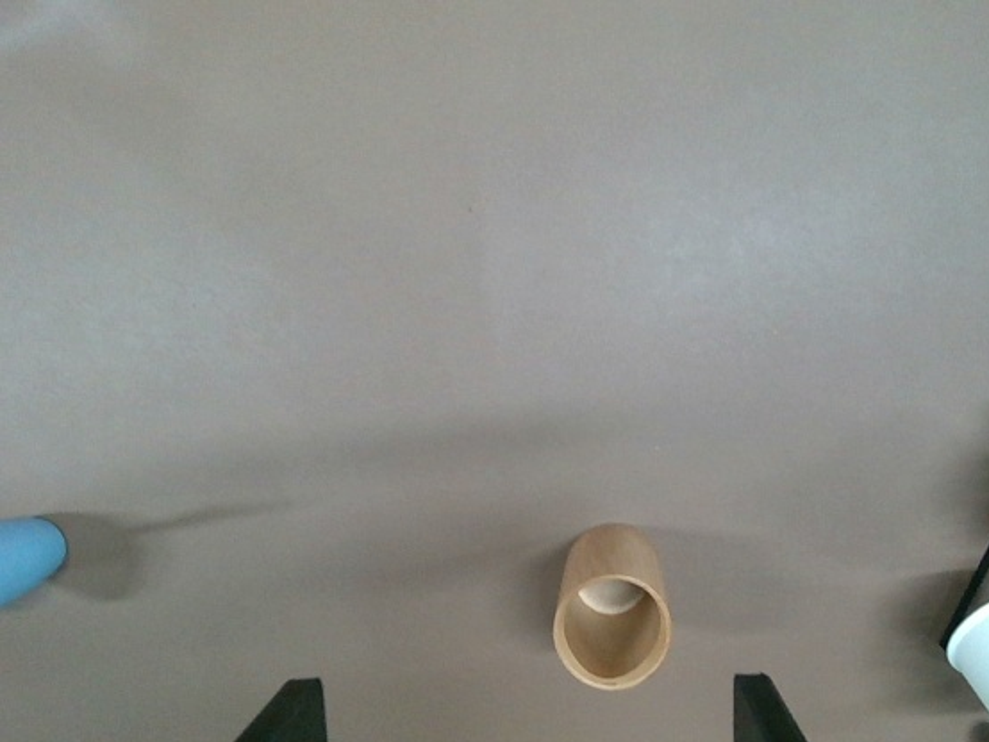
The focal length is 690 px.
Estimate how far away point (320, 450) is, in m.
0.579
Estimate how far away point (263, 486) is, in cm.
58.7
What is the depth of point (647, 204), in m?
0.532
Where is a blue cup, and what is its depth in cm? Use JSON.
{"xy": [33, 544], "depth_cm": 56.3}
